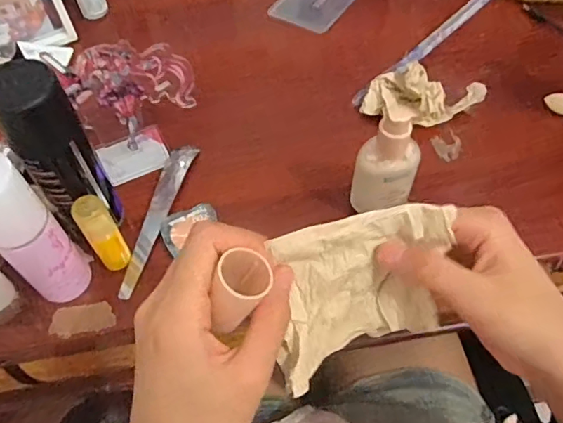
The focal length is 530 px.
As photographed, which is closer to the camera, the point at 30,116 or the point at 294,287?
the point at 294,287

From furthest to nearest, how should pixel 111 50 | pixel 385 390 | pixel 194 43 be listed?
pixel 194 43 > pixel 385 390 > pixel 111 50

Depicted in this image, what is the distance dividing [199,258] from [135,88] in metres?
0.214

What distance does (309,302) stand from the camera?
10.73 inches

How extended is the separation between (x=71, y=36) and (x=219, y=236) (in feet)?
1.288

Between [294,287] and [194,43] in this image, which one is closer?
[294,287]

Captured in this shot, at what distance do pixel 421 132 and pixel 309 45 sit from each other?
1.696 feet

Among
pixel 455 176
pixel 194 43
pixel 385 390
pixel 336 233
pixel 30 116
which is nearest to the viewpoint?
pixel 336 233

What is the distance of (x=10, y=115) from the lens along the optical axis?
11.91 inches

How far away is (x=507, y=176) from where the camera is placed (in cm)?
47.7

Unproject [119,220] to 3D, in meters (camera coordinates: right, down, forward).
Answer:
(-0.126, 0.007, 0.407)

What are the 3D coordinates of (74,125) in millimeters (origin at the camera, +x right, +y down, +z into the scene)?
(-133, -55, 337)

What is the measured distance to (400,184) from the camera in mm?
369

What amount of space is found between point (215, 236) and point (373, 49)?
29.81 inches

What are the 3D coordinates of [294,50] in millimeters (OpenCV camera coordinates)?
(23, -281, 920)

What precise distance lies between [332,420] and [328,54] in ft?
2.069

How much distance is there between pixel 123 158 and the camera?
0.450 metres

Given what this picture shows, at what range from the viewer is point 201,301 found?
0.228 meters

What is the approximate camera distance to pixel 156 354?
22.5cm

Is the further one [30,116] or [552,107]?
[552,107]

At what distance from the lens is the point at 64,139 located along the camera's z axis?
0.334 metres

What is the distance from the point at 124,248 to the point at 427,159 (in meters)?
0.250

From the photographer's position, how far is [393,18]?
0.869 meters
